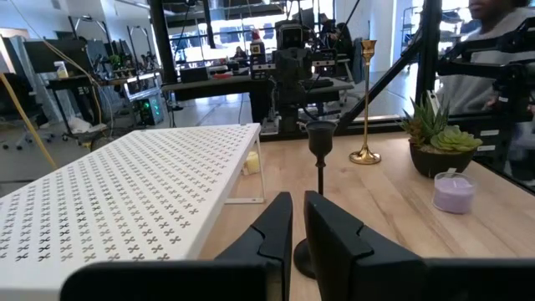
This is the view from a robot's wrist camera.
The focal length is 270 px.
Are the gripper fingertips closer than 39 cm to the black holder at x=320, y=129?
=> Yep.
